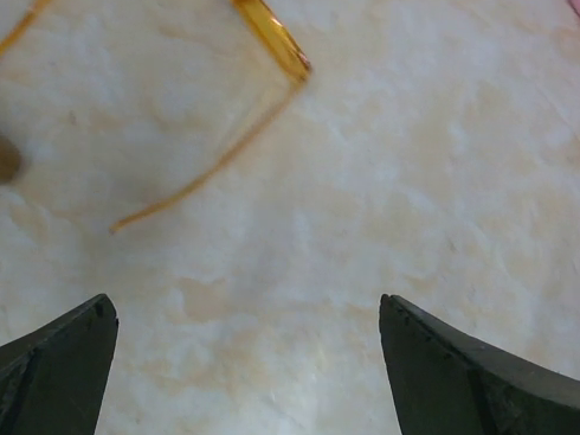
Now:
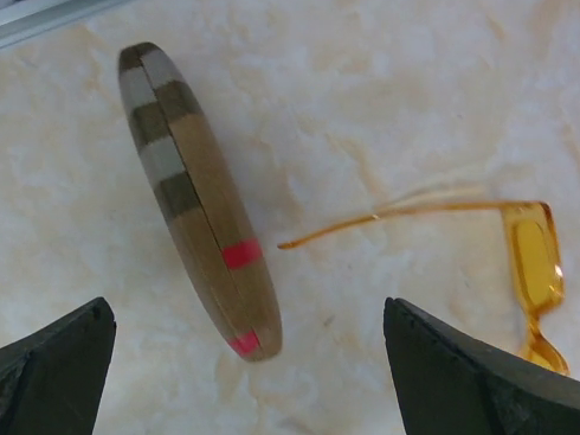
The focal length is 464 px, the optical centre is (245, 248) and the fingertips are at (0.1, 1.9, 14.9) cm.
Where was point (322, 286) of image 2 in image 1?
[42, 97]
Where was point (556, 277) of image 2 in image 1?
out of view
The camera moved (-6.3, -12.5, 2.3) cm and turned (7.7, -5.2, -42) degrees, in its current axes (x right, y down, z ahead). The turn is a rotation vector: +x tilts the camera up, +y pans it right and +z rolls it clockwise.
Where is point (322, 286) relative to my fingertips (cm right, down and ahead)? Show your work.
In image 1: (42, 97)
Lens distortion: small
Corrected for the turn = (42, 97) rotated by (-7.7, 5.2, 42) degrees = (215, 86)
Parallax in y = 86 - 286 = -200 px
Pixels from centre = 86 - 248 = -162 px
Depth = (focal length · move down - pixels from centre · move ahead) / parallax = (464 · (-12.5) - (-162) · 2.3) / (-200) = (-5800 - (-372.6)) / (-200) = -5427.4 / (-200) = 27.1 cm
Right of the camera = (x - centre x) · depth / focal length = (322 - 245) · 27.1 / 464 = 4.5 cm
Down from the camera = (y - centre y) · depth / focal length = (286 - 248) · 27.1 / 464 = 2.2 cm
From the fingertips = (right, down, depth) - fingertips = (4.5, 2.2, 27.1) - (0.1, 1.9, 14.9) = (4.4, 0.3, 12.2) cm
Between the fingers? no
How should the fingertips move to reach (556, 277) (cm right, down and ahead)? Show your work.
In image 1: out of view, so can't triangulate
Estimated depth ≈ 25.0 cm
Right of the camera ≈ 17.0 cm
Down from the camera ≈ 1.6 cm
From the fingertips = (right, down, depth) - fingertips = (17.0, 1.6, 25.0) - (0.1, 1.9, 14.9) = (16.9, -0.3, 10.1) cm
Between the fingers? no
